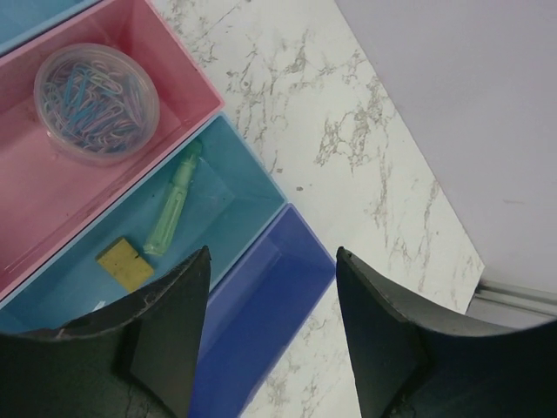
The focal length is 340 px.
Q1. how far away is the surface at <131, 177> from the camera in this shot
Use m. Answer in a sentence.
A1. Seen from the camera, the surface at <131, 177> lies at a depth of 0.180 m.

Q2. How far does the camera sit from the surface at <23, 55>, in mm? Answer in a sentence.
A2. The camera is separated from the surface at <23, 55> by 148 mm.

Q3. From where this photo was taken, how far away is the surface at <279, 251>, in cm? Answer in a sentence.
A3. The distance from the camera to the surface at <279, 251> is 30.8 cm.

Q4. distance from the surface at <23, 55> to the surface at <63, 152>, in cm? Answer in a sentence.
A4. Taking depth into account, the surface at <23, 55> and the surface at <63, 152> are 7.6 cm apart.

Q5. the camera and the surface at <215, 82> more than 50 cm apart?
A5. no

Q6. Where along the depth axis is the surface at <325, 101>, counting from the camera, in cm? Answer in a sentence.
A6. In camera coordinates, the surface at <325, 101> has a depth of 34.0 cm.

